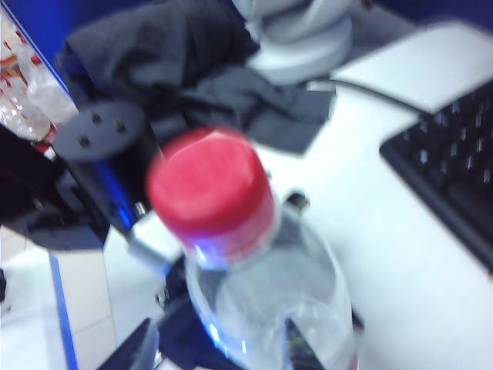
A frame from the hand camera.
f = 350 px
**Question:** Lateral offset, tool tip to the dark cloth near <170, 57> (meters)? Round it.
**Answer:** 0.10m to the left

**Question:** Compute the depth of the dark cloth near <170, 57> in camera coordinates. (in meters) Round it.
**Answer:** about 0.44m

